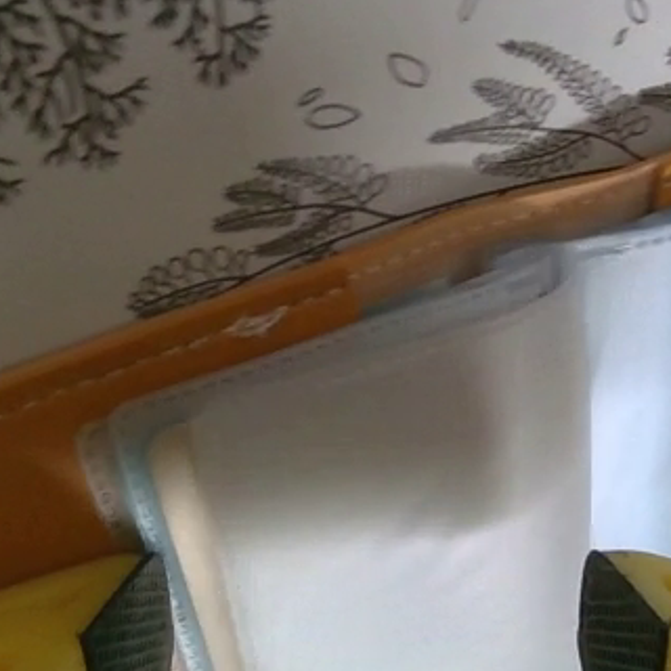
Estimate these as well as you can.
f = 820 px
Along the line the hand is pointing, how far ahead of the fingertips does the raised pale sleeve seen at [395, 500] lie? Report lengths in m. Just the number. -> 0.010
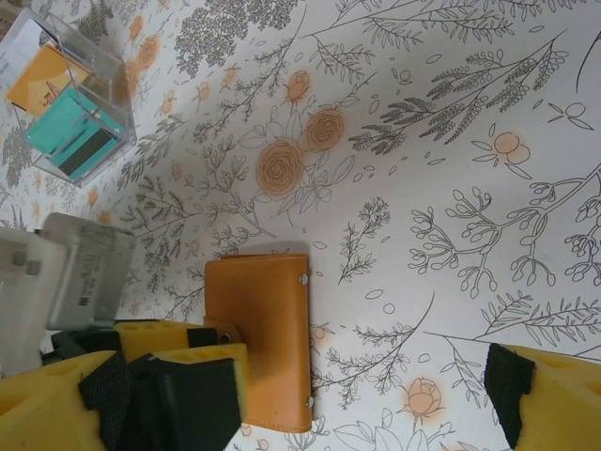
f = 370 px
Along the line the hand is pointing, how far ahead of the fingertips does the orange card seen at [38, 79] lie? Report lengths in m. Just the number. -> 0.293
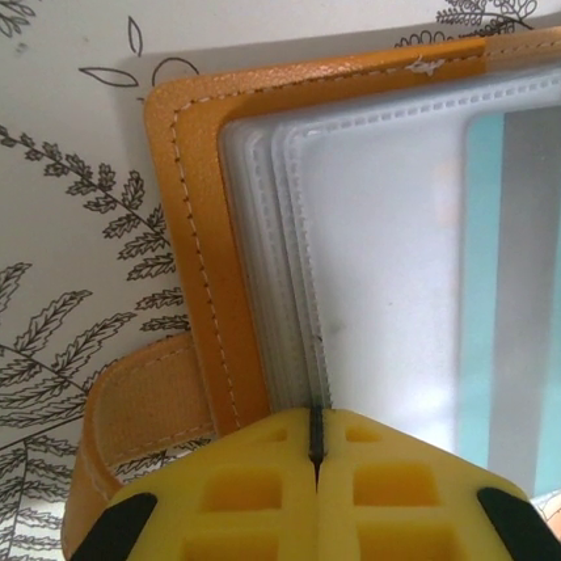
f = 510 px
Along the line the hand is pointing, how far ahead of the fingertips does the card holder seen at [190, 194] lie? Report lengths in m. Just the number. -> 0.005
